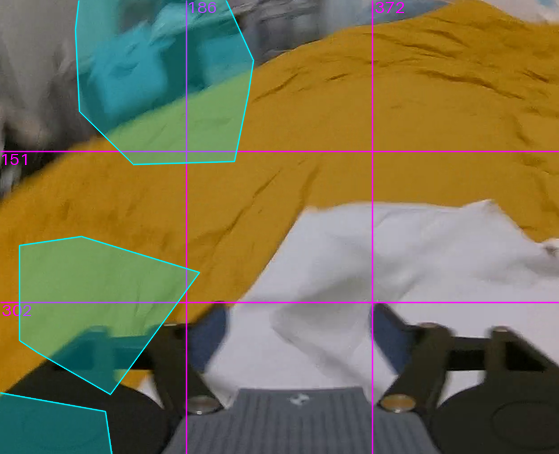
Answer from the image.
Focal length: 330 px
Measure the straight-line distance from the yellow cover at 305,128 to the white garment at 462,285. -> 380 millimetres
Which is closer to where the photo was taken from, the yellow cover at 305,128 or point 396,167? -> point 396,167
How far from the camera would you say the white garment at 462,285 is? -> 228 millimetres
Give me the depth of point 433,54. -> 874 millimetres
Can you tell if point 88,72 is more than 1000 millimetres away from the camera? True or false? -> true
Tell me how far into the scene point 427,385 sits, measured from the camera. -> 59 millimetres
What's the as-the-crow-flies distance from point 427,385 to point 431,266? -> 213 millimetres
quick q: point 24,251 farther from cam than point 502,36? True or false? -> false
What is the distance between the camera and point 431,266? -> 251 millimetres
